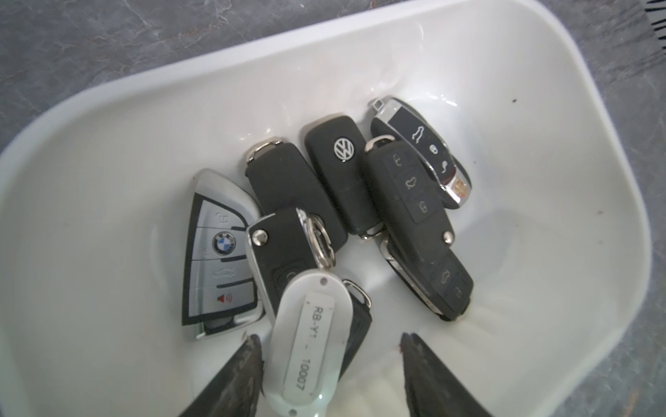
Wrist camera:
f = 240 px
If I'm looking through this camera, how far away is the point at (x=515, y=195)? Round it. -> 17 cm.
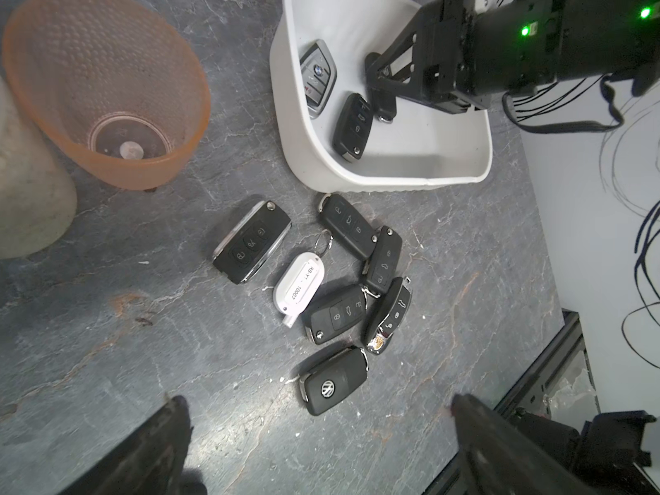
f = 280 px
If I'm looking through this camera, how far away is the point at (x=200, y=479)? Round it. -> 19 cm.
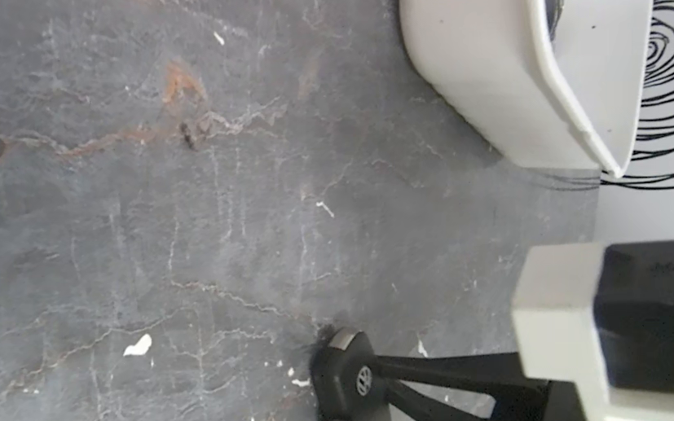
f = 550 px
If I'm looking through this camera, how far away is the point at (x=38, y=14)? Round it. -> 13 cm.
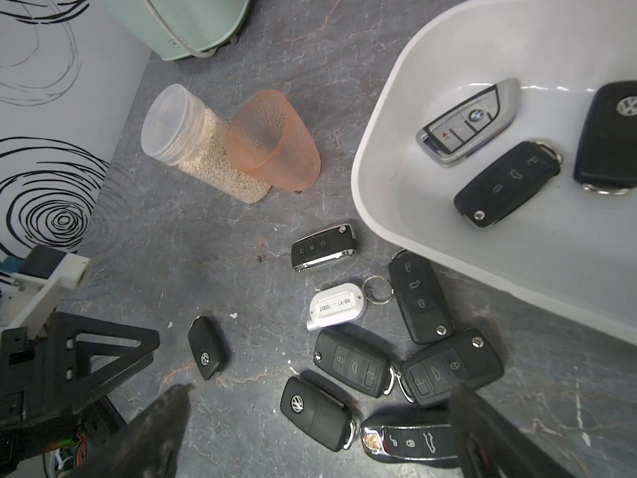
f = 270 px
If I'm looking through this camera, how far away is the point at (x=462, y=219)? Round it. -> 21 cm.
